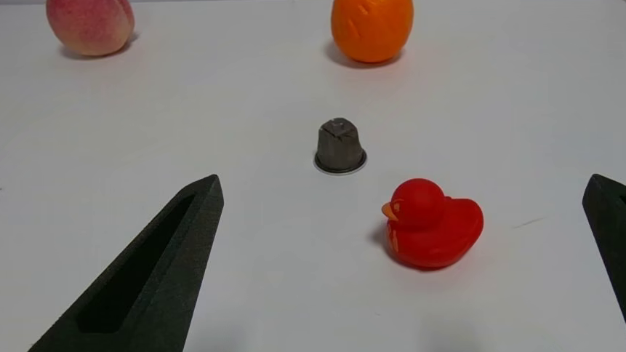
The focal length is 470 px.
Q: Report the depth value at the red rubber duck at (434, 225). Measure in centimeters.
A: 23.9 cm
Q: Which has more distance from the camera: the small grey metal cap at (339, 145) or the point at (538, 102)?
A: the point at (538, 102)
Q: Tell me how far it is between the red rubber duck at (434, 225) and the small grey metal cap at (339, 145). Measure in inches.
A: 3.7 in
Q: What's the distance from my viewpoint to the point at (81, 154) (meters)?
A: 0.364 m
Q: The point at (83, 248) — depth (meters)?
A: 0.283 m
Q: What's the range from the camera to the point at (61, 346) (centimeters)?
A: 7.3 cm
